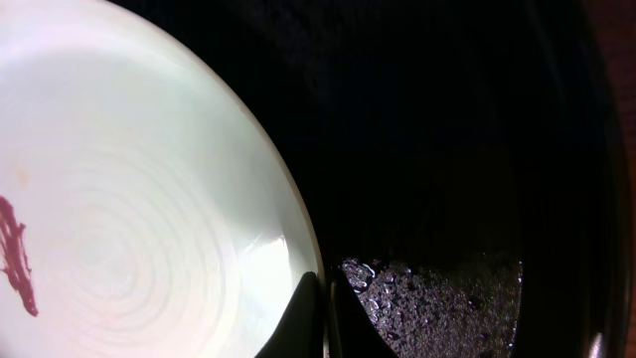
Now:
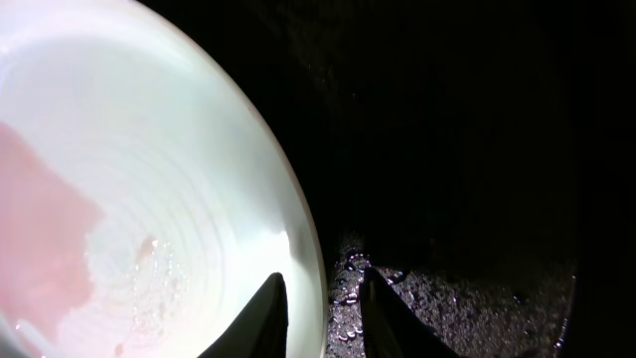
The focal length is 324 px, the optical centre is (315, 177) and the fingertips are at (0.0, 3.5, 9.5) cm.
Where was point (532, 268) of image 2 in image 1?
[483, 274]
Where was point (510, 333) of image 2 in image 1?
[467, 337]
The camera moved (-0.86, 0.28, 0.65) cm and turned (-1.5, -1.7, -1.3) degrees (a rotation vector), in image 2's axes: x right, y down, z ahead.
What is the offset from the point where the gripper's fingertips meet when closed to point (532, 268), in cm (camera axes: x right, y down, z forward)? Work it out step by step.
In image 1: (483, 274)
Lens distortion: small
Corrected for the turn = (483, 274) rotated by (1.5, 1.7, 1.3) degrees = (492, 270)
Shift in x = 492 - 532 = -40 px
Pixels from centre = 492 - 315 = 177 px
Depth = (focal length * move right - pixels from centre * move ahead) / shift = (324 * (-0.86) - 177 * 0.65) / (-40) = (-278.64 - 115.05) / (-40) = -393.69 / (-40) = 9.8 cm
Right of the camera = (x - centre x) * depth / focal length = (532 - 315) * 9.8 / 324 = 6.6 cm
Down from the camera = (y - centre y) * depth / focal length = (268 - 177) * 9.8 / 324 = 2.8 cm
From the fingertips = (right, down, depth) - fingertips = (6.6, 2.8, 9.8) - (0.0, 3.5, 9.5) = (6.6, -0.7, 0.3) cm
Between the fingers? no
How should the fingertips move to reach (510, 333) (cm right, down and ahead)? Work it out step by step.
In image 1: (467, 337)
Lens distortion: small
Corrected for the turn = (467, 337) rotated by (1.5, 1.7, 1.3) degrees = (473, 332)
Shift in x = 473 - 510 = -37 px
Pixels from centre = 473 - 315 = 158 px
Depth = (focal length * move right - pixels from centre * move ahead) / shift = (324 * (-0.86) - 158 * 0.65) / (-37) = (-278.64 - 102.7) / (-37) = -381.34 / (-37) = 10.3 cm
Right of the camera = (x - centre x) * depth / focal length = (510 - 315) * 10.3 / 324 = 6.2 cm
Down from the camera = (y - centre y) * depth / focal length = (333 - 177) * 10.3 / 324 = 5.0 cm
From the fingertips = (right, down, depth) - fingertips = (6.2, 5.0, 10.3) - (0.0, 3.5, 9.5) = (6.2, 1.5, 0.8) cm
Between the fingers? no
